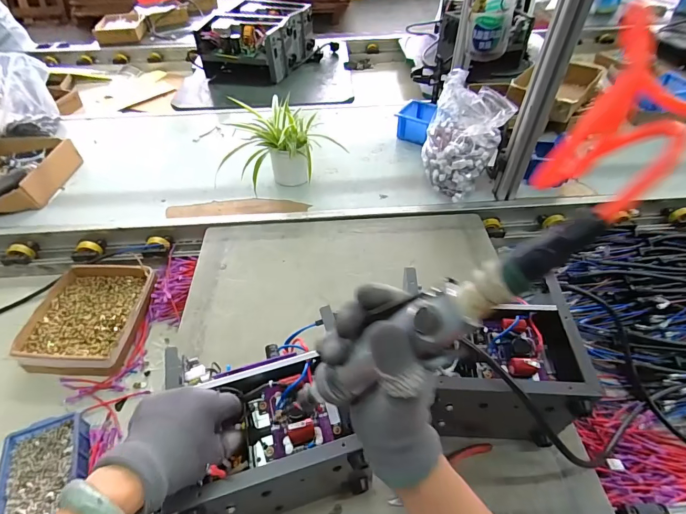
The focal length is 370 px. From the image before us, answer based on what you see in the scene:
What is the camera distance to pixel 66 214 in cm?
84.9

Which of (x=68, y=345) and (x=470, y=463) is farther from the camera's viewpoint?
(x=68, y=345)

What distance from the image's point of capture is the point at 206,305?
0.675m

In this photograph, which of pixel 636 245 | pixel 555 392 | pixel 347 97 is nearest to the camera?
pixel 555 392

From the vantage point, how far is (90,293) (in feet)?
2.486

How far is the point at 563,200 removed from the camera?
0.858 meters

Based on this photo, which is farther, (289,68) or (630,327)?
(289,68)

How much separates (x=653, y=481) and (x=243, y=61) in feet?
4.707

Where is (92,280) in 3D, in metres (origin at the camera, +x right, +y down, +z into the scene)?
(-0.522, 0.049, 0.778)

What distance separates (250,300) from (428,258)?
34.7 cm

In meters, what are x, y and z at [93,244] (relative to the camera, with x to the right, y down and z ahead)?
(-0.542, -0.028, 0.813)

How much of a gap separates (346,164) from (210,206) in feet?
1.149

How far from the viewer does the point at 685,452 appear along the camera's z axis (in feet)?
1.787

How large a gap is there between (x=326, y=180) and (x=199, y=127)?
446 millimetres

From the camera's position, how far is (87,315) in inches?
28.41

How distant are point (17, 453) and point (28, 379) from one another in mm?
163

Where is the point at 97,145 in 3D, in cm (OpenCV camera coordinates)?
(-68.6, -31.2, 104.7)

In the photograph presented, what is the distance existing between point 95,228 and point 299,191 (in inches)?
17.88

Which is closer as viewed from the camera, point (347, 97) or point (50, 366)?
point (50, 366)

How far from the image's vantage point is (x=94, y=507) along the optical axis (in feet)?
0.872

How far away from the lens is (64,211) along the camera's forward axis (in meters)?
0.859

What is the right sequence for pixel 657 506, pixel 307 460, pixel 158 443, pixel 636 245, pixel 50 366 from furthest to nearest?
pixel 636 245, pixel 50 366, pixel 657 506, pixel 307 460, pixel 158 443

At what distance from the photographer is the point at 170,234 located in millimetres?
837
